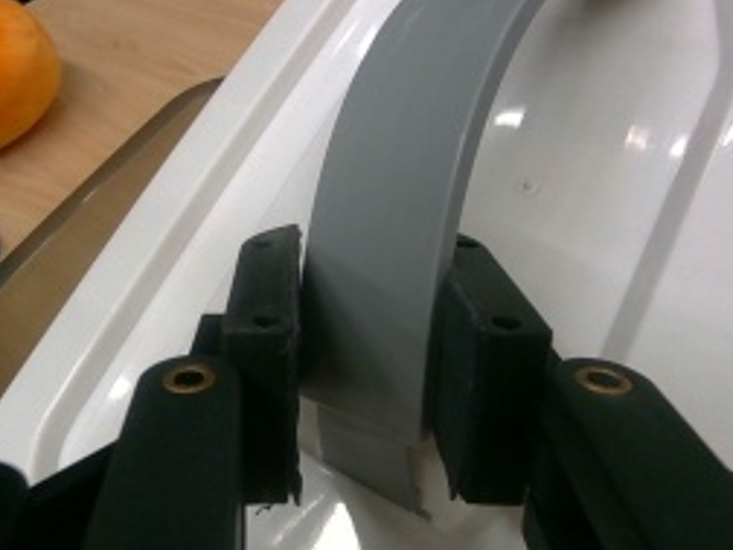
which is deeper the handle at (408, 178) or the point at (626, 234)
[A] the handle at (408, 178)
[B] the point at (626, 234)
B
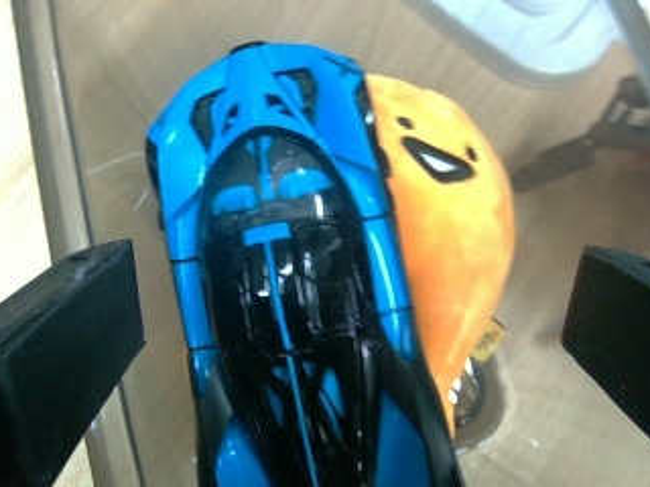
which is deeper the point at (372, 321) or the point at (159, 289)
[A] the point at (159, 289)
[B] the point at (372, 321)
A
